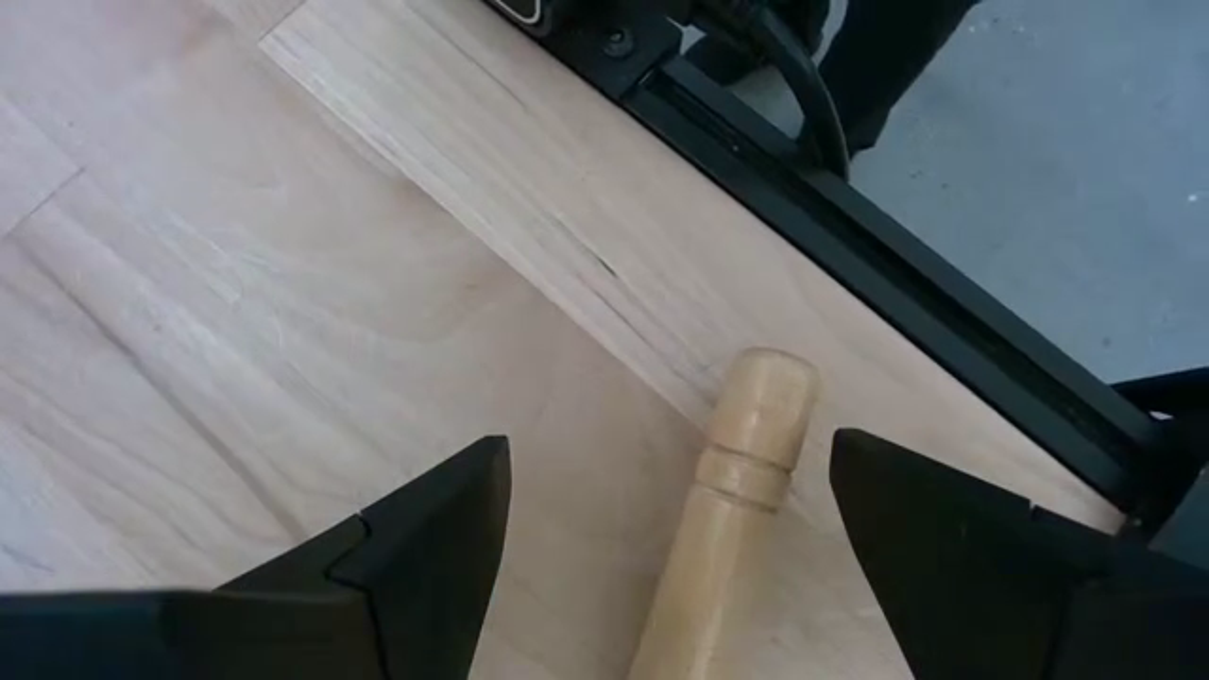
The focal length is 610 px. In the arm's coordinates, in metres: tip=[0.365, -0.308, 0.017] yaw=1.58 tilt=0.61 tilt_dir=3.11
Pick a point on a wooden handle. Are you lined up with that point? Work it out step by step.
Wooden handle: at (730, 493)
Going straight down, the gripper lands at: (659, 458)
Offset right in the image ≈ 0.013 m
Offset up in the image ≈ -0.007 m
Image right, in the arm's axes = (cos(yaw), sin(yaw)) = (cos(1.58), sin(1.58)) = (-0.009, 1.000)
Image up, in the arm's axes = (-sin(yaw), cos(yaw)) = (-1.000, -0.009)
Move = offset right · image right + offset up · image up = 0.013 · (-0.009, 1.000) + (-0.007) · (-1.000, -0.009) = (0.007, 0.013) m
Goal = tip + move = (0.365, -0.308) + (0.007, 0.013) = (0.372, -0.295) m
Distance to move = √(0.007² + 0.013²) = 0.015 m
Lined up (within 0.02 m)? 0.015 < 0.02, so yes
